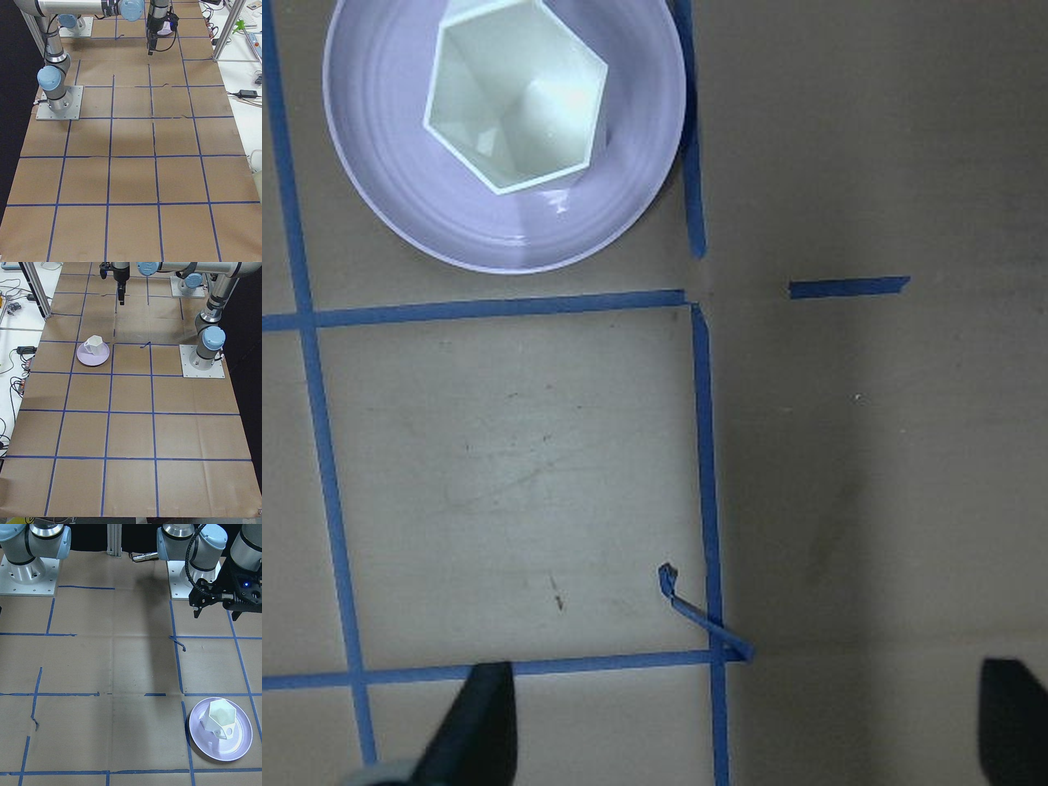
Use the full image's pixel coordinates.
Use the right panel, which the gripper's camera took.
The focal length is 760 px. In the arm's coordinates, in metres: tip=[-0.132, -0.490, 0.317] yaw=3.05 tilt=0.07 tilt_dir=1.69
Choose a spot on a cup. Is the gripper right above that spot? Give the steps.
Cup: pixel (517, 109)
Going straight down, the gripper lands at: (704, 398)
Error right in the picture ~ -0.107 m
Error up in the picture ~ 0.174 m
Picture right, in the arm's axes = (cos(yaw), sin(yaw)) = (cos(3.05), sin(3.05)) = (-0.996, 0.091)
Picture up, in the arm's axes = (-sin(yaw), cos(yaw)) = (-0.091, -0.996)
Move = error right * picture right + error up * picture up = -0.107 * (-0.996, 0.091) + 0.174 * (-0.091, -0.996) = (0.091, -0.183) m
Goal = tip + move = (-0.132, -0.490) + (0.091, -0.183) = (-0.041, -0.673) m
Length of the move = sqrt(0.091**2 + (-0.183)**2) = 0.204 m
Lined up (within 0.02 m)? 0.204 >= 0.02, so no
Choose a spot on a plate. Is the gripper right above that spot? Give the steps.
Plate: pixel (613, 214)
Going straight down, the gripper lands at: (704, 398)
Error right in the picture ~ -0.053 m
Error up in the picture ~ 0.114 m
Picture right, in the arm's axes = (cos(yaw), sin(yaw)) = (cos(3.05), sin(3.05)) = (-0.996, 0.091)
Picture up, in the arm's axes = (-sin(yaw), cos(yaw)) = (-0.091, -0.996)
Move = error right * picture right + error up * picture up = -0.053 * (-0.996, 0.091) + 0.114 * (-0.091, -0.996) = (0.042, -0.118) m
Goal = tip + move = (-0.132, -0.490) + (0.042, -0.118) = (-0.090, -0.608) m
Length of the move = sqrt(0.042**2 + (-0.118)**2) = 0.125 m
Lined up (within 0.02 m)? 0.125 >= 0.02, so no
